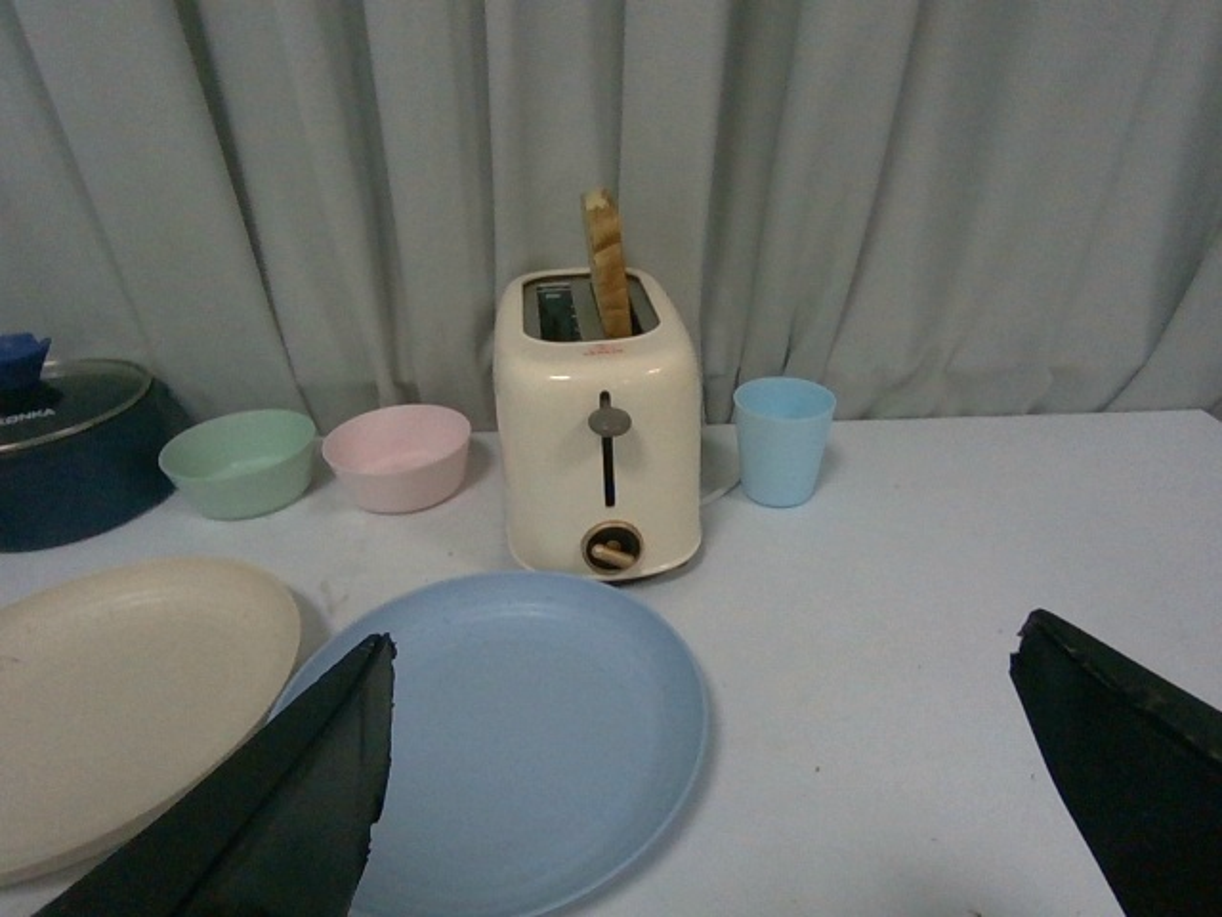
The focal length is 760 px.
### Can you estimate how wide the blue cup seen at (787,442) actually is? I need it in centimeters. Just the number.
6.7

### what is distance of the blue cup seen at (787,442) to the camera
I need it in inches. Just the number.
22.1

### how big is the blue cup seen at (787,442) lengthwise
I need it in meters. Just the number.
0.105

